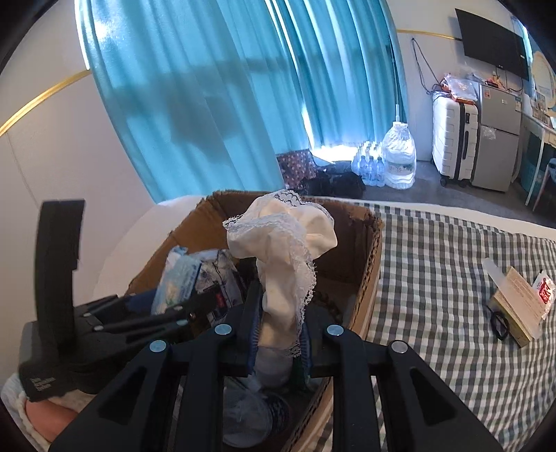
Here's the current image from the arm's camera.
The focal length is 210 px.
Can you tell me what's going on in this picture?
A black gripper holds a pale, lace-edged cloth over an open brown container on a checked surface, with blue curtains, a suitcase and a large water bottle in the background.
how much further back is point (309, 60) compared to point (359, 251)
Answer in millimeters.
That's about 1138 mm.
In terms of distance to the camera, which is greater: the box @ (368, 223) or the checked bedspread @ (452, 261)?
The checked bedspread is the farther one.
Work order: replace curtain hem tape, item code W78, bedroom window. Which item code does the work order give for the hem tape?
The item code is W78.
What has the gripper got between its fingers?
A pale cloth with lacy edges
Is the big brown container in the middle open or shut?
It is open at the top, with things visible inside.
